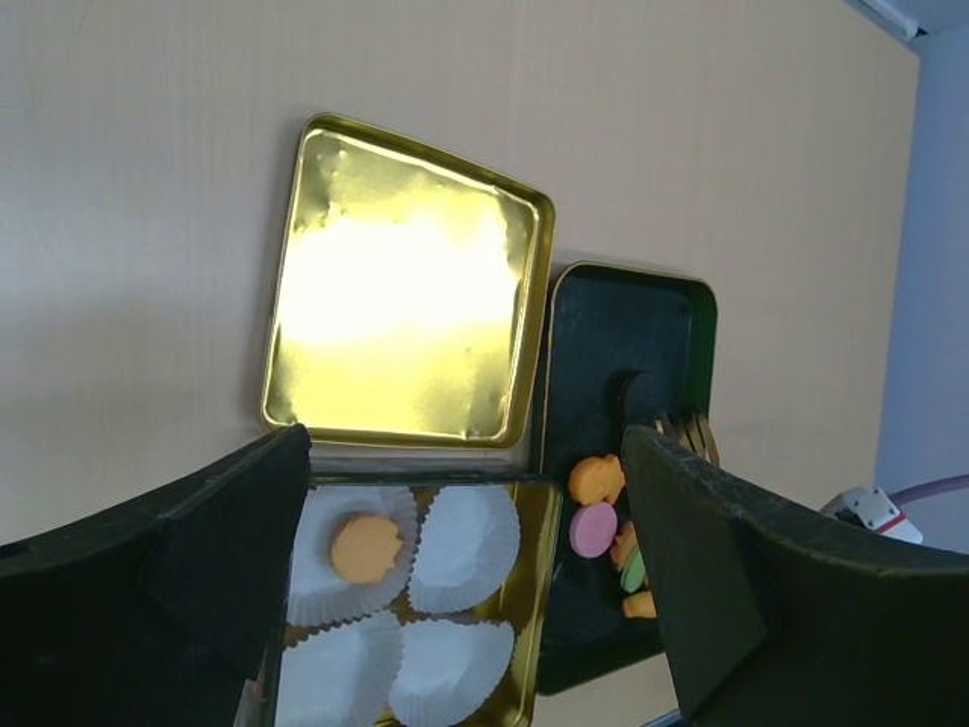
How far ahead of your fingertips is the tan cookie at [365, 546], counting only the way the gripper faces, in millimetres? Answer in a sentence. The axial distance from the jaws to the tan cookie at [365, 546] is 54 millimetres.
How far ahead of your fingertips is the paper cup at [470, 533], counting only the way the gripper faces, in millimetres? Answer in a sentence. The axial distance from the jaws to the paper cup at [470, 533] is 79 millimetres.
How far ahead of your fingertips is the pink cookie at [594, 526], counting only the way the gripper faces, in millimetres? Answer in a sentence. The axial distance from the jaws to the pink cookie at [594, 526] is 111 millimetres.
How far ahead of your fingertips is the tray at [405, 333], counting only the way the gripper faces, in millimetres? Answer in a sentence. The axial distance from the jaws to the tray at [405, 333] is 164 millimetres.
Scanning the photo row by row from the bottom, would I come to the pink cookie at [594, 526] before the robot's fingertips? Yes.
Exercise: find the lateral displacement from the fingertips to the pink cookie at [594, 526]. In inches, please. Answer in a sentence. Lining my fingers up with the pink cookie at [594, 526] takes a sideways move of 3.4 inches to the right.
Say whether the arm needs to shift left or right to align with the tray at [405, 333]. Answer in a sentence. Relative to my fingers, the tray at [405, 333] is on my left.
